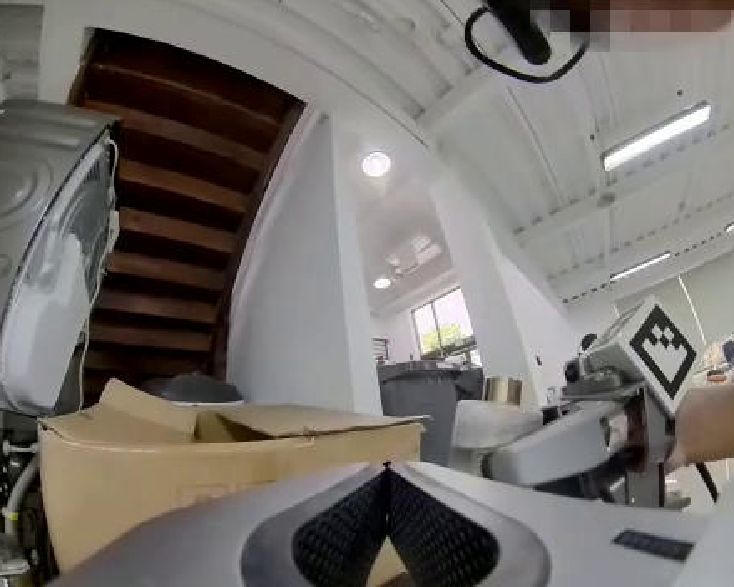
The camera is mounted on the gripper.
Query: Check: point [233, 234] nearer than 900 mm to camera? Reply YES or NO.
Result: NO.
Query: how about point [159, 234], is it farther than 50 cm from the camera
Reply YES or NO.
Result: YES.
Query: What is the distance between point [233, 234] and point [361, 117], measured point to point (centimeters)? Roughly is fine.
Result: ~112 cm.
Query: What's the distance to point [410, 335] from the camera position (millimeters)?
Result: ~5147 mm.
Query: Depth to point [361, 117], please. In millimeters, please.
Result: ~1378 mm.
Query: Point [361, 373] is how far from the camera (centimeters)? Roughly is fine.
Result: ~68 cm.
